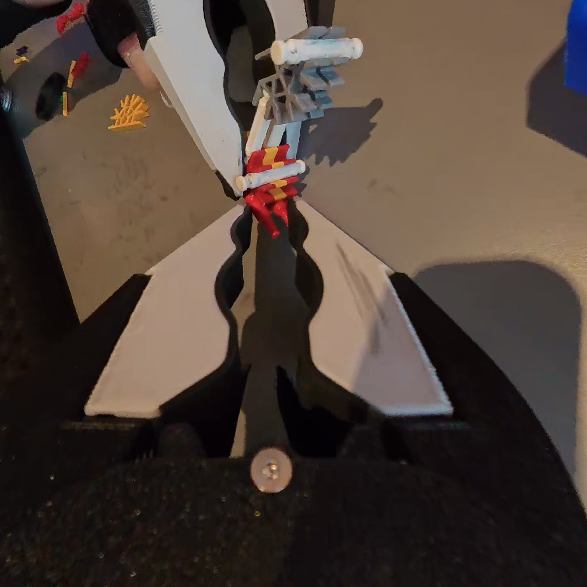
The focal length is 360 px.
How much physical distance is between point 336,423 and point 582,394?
75mm

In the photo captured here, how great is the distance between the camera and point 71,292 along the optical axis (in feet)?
0.809

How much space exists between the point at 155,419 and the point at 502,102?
141 mm

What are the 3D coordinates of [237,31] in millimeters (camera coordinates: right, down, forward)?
(-29, -136, 165)

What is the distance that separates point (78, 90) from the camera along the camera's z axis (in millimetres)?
278

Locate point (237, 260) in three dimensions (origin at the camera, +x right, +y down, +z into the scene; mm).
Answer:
(-16, -10, 101)

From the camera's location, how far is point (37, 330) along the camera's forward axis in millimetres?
226

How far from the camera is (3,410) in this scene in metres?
0.230

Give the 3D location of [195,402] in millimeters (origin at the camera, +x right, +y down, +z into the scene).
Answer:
(-18, 19, 68)

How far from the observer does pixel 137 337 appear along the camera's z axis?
7.7cm

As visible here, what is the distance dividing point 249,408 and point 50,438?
0.106 m

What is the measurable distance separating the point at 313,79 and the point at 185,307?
7.8 centimetres

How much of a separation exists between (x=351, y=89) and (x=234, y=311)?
11.4 cm

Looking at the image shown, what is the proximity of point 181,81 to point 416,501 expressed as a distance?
13.4 cm

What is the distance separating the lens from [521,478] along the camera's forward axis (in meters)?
0.061

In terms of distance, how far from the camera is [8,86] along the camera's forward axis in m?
0.368

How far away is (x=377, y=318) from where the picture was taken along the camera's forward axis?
3.37 inches

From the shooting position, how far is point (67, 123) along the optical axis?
280mm
